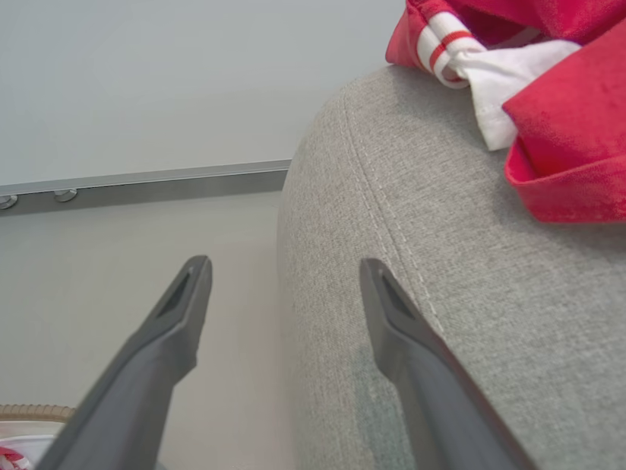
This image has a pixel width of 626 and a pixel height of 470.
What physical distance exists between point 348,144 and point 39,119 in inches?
19.29

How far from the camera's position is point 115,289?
0.506 metres

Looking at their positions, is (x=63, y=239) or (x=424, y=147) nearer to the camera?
(x=424, y=147)

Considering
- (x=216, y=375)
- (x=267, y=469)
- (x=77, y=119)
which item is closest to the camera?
(x=267, y=469)

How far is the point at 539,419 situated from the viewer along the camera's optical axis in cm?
10.3

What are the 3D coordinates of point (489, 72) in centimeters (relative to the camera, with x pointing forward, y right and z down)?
(15.3, 6.9, -6.4)

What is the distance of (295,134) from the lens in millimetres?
572

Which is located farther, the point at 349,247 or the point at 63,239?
the point at 63,239

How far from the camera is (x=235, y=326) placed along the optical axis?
18.82 inches

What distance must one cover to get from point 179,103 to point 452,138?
432 mm

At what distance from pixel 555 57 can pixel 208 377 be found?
0.428 m

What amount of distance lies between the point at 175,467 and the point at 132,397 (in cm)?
38.7

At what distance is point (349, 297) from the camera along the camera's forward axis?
0.159 metres

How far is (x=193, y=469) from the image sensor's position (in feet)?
1.206

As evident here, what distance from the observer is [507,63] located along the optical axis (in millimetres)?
152

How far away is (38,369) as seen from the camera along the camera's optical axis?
42.3 cm

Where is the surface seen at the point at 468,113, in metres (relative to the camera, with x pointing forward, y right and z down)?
(0.181, 0.071, -0.056)

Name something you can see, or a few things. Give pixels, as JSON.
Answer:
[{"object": "wall baseboard", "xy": [127, 185]}]
